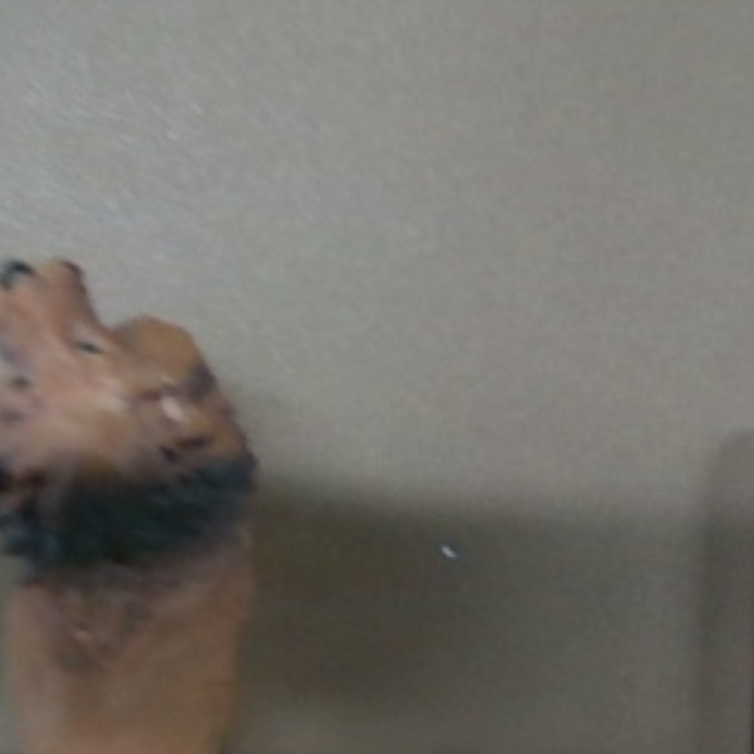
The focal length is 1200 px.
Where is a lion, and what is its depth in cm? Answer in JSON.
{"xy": [109, 450], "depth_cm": 13.3}
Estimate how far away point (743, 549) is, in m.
0.20
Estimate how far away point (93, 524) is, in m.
0.13
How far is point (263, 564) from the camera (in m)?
0.20
